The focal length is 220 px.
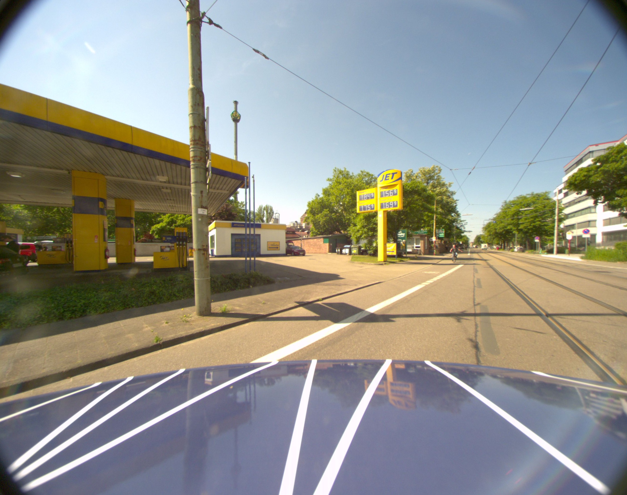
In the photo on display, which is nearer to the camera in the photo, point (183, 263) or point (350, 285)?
point (350, 285)

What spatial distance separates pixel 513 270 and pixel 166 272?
829 inches

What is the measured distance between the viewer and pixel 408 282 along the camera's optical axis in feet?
35.2

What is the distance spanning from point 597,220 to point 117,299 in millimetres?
79572

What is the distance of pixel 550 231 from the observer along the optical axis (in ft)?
134

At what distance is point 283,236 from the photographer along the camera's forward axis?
31.1 m

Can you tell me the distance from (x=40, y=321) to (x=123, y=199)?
574 inches

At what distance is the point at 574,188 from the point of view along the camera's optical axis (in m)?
19.8

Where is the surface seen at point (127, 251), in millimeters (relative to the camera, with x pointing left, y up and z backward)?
(13438, -112, -15802)

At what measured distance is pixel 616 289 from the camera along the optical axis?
328 inches

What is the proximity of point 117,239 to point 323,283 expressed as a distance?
15.5 metres

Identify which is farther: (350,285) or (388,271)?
(388,271)

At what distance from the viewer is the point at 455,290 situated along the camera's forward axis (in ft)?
27.9

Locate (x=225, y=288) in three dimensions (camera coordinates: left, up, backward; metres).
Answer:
(3.00, -1.29, -7.42)

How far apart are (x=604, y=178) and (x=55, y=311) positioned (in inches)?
1237

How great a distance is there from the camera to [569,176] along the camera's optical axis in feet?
62.4

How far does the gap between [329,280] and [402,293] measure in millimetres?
3686

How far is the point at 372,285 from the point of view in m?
9.87

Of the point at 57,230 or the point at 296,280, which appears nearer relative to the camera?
the point at 296,280

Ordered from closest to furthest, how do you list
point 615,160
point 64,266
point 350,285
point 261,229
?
1. point 350,285
2. point 64,266
3. point 615,160
4. point 261,229

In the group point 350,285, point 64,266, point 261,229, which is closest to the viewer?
point 350,285

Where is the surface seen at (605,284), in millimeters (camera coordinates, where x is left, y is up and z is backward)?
(-12448, -1464, -9419)

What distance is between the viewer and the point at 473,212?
138 ft
